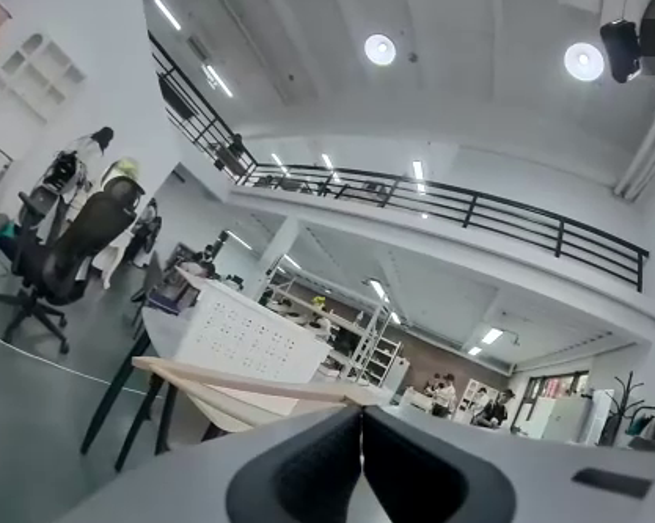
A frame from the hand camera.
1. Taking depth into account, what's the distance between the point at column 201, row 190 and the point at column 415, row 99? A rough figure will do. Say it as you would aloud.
Five hundred fifty centimetres
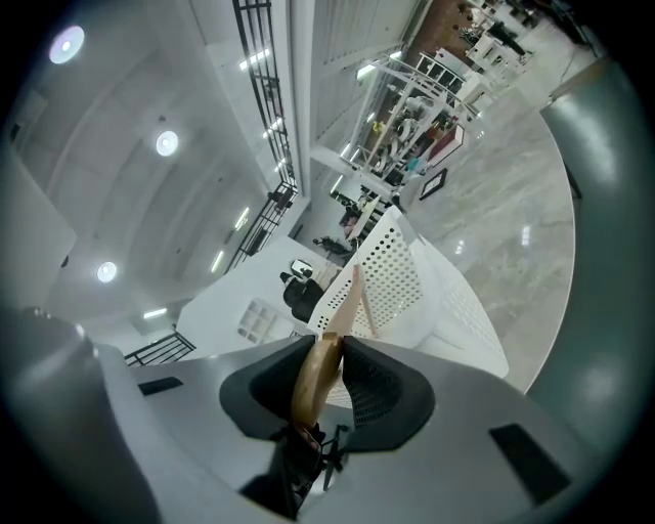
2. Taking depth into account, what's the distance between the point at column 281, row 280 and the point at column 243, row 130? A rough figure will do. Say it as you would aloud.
Five hundred centimetres
